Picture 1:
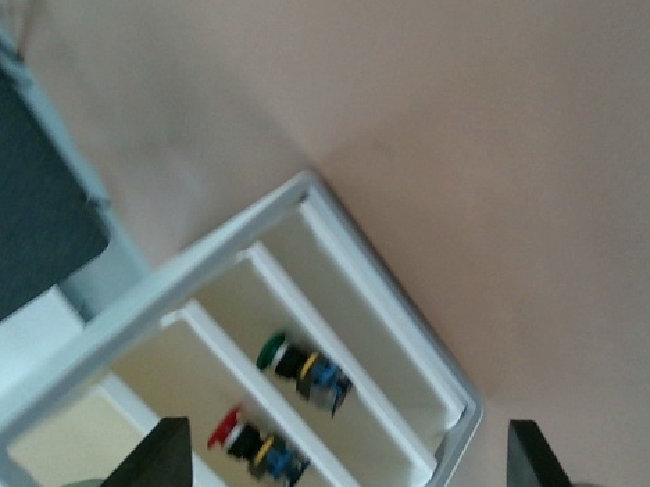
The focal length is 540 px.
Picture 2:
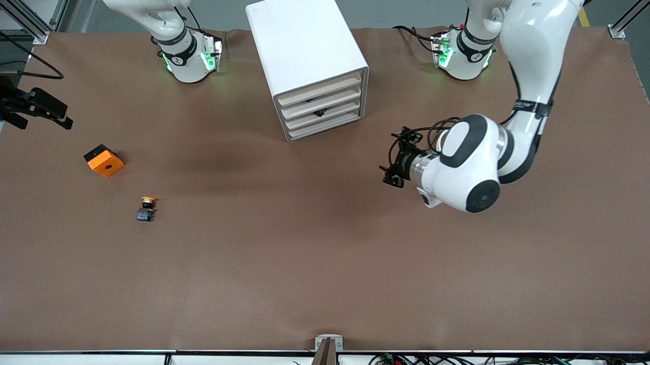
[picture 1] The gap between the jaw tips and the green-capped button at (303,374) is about 27.9 cm.
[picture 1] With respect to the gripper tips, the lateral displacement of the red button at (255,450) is 8.9 cm to the left.
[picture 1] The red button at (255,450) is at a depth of 41.6 cm.
